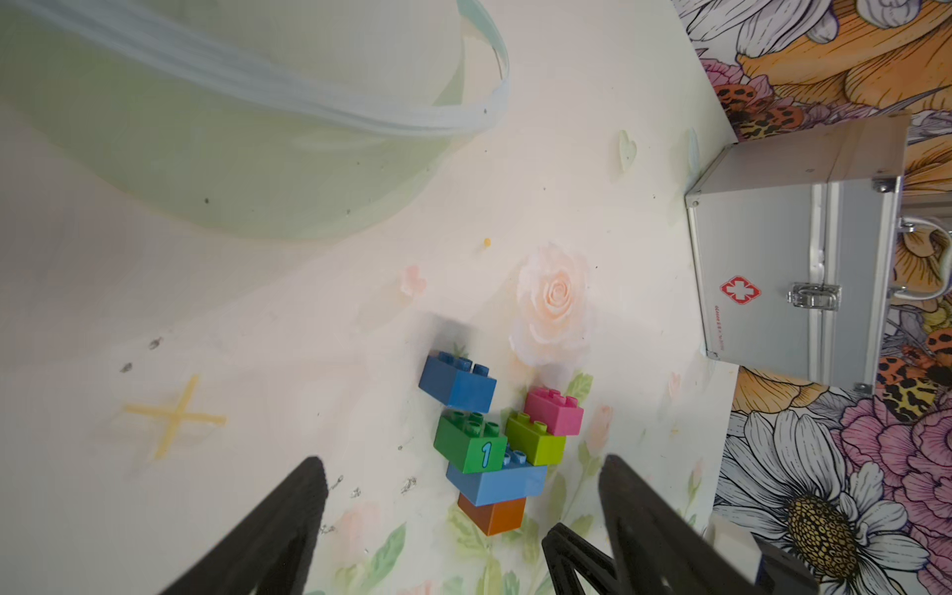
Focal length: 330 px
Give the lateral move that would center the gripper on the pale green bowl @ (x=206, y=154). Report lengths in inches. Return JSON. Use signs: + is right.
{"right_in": -4.2}

